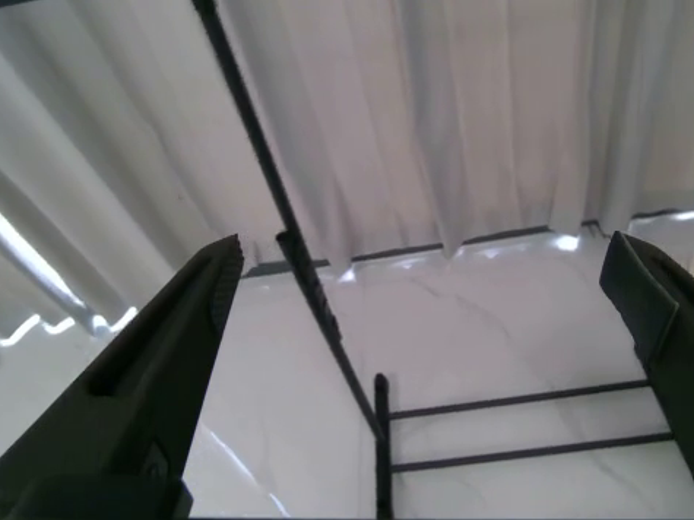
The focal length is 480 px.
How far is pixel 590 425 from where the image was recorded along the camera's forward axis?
3.584 ft

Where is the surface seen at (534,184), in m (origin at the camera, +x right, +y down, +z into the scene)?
(0.605, -0.242, 1.479)

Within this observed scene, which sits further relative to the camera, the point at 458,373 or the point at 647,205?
the point at 647,205

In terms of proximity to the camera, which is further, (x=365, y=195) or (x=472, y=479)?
(x=365, y=195)

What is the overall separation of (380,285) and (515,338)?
1.565 feet

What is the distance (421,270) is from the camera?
1591 mm

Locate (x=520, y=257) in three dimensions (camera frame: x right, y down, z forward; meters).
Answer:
(0.579, -0.006, 1.524)

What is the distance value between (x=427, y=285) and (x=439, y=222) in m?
0.210

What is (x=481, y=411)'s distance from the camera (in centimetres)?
119.4

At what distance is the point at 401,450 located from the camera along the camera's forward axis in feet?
3.868

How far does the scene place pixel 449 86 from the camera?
1.274 meters

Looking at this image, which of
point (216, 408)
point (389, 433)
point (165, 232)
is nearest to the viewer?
point (389, 433)

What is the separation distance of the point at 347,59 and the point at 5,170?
995mm

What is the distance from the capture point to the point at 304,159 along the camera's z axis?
143.0 centimetres

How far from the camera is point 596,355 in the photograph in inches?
47.78

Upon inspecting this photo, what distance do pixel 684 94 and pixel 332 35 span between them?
3.115ft

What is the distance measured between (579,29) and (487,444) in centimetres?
105.2

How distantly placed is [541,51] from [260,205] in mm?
943

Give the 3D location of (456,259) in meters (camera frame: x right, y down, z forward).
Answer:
(0.377, 0.000, 1.590)

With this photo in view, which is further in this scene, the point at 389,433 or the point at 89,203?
the point at 89,203

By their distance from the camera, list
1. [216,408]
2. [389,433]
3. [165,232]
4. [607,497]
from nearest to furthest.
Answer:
[607,497], [389,433], [216,408], [165,232]

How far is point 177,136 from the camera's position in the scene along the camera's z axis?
139.6cm

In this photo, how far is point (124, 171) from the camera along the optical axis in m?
1.441
